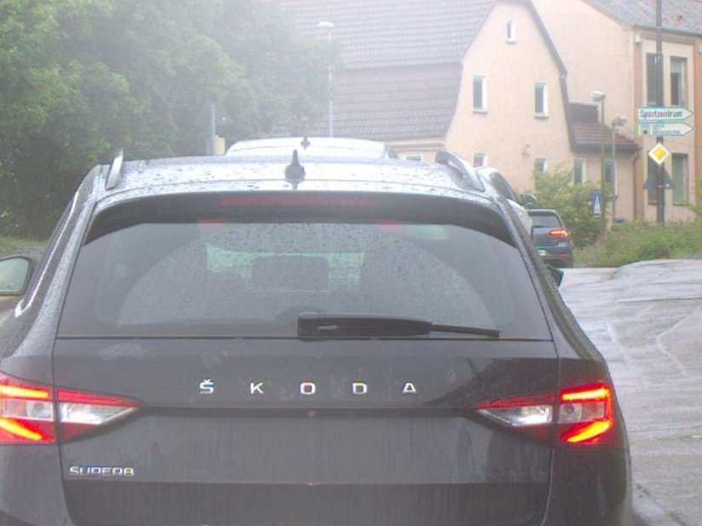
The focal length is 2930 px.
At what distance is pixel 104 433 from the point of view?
678cm

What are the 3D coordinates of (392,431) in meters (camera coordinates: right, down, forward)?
(0.10, 0.38, 6.77)

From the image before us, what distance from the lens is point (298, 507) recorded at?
673 centimetres

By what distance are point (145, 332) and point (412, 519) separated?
0.74 meters

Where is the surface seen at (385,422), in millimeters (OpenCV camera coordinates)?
(79, 362, 6768)

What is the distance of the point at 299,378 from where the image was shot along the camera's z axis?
6706mm

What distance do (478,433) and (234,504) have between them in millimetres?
577

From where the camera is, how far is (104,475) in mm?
6793

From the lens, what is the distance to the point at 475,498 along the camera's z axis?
6.75 metres

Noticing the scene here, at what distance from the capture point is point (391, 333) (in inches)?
268

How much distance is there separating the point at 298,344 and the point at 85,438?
548 mm

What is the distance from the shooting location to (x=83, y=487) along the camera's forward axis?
676cm

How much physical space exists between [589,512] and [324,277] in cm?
81

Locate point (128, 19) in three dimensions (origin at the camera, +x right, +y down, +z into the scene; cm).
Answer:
(-423, -463, 5586)

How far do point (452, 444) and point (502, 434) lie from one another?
0.13 m

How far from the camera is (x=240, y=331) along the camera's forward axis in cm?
683

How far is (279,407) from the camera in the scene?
676cm
